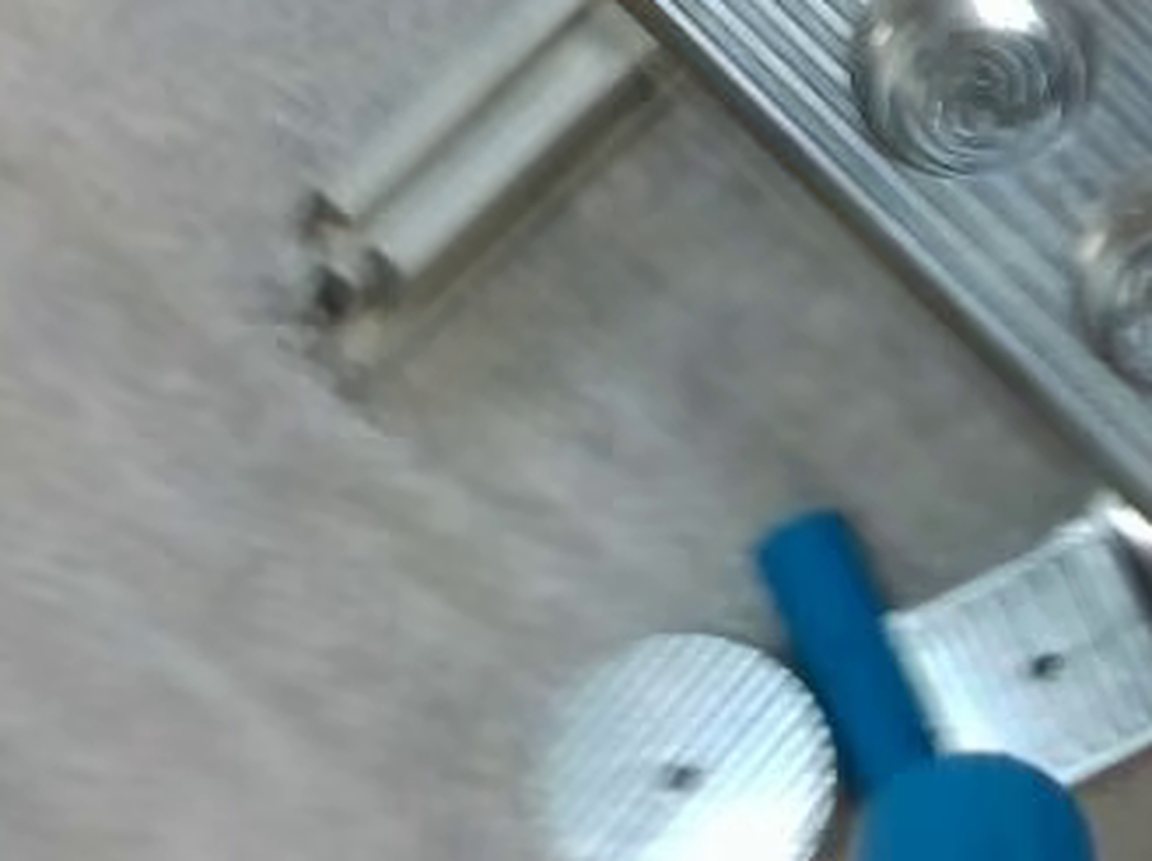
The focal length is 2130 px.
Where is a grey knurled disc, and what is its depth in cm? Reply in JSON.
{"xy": [684, 764], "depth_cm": 36.0}
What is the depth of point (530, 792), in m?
0.390
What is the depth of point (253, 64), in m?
0.421
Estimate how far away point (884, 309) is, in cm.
39.9
